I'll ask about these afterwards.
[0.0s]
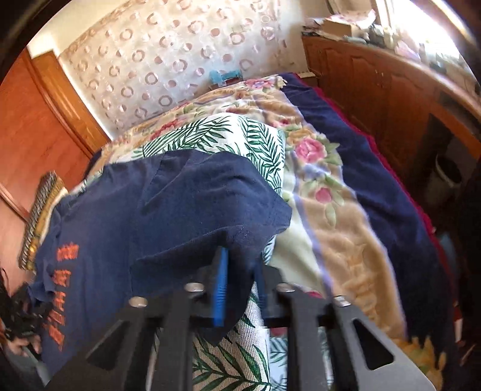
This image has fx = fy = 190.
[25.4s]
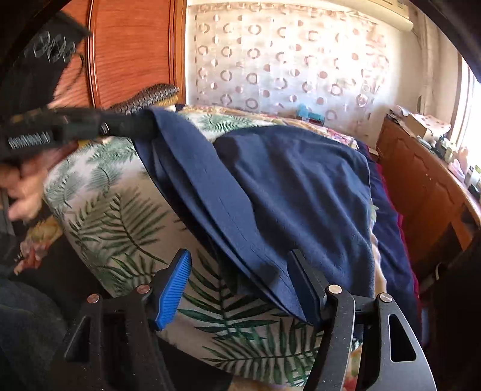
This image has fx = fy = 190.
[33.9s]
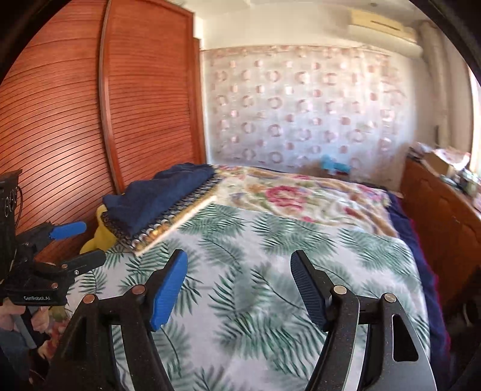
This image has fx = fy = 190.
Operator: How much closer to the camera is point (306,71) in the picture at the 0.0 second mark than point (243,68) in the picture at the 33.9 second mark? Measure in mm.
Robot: 244 millimetres
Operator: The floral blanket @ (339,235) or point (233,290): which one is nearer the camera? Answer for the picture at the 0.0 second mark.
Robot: point (233,290)
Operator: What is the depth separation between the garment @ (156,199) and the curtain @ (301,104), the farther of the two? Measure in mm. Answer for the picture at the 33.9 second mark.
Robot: approx. 1265 millimetres
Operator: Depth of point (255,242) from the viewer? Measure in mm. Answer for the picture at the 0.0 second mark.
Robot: approx. 115 millimetres
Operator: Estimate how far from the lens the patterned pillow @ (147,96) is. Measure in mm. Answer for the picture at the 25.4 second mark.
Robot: approx. 467 millimetres
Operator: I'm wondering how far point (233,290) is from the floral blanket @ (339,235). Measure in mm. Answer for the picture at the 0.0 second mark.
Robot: approx. 330 millimetres
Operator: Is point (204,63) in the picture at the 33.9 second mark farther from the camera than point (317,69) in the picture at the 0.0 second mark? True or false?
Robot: true
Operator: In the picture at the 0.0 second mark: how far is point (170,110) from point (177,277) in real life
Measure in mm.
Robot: approx. 1298 millimetres
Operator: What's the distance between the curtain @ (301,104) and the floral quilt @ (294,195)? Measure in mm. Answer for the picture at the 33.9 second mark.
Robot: approx. 1208 millimetres
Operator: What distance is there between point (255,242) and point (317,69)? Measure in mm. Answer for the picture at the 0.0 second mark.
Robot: approx. 1887 millimetres
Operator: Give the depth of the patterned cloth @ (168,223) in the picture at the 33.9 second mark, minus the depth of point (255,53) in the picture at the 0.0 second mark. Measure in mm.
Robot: -965 millimetres
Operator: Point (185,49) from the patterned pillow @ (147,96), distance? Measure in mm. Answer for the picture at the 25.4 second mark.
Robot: approx. 2051 millimetres
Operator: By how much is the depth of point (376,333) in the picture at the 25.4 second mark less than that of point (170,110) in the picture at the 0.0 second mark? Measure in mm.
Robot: 1078 millimetres
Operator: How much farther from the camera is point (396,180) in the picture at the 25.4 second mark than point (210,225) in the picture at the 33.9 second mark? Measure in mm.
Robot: 835 millimetres
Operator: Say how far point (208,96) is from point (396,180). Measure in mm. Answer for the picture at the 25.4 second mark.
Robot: approx. 2218 millimetres
